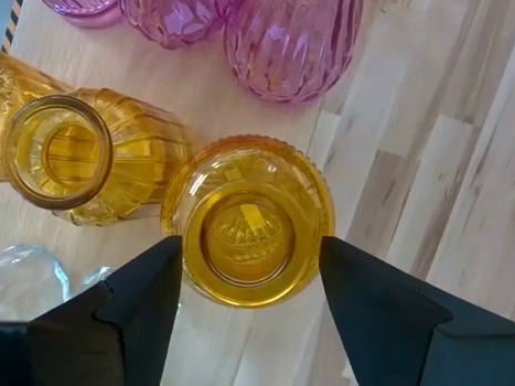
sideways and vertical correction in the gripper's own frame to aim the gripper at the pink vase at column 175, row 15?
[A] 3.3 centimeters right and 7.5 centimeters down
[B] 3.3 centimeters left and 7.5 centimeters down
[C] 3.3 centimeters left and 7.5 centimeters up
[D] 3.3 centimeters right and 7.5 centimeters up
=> [C]
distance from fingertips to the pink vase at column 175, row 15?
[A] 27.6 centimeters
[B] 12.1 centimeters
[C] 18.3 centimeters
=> [B]
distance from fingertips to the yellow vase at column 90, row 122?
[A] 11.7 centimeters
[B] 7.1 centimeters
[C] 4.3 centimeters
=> [B]
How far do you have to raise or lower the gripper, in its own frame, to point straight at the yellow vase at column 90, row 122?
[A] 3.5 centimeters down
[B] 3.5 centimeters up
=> [B]
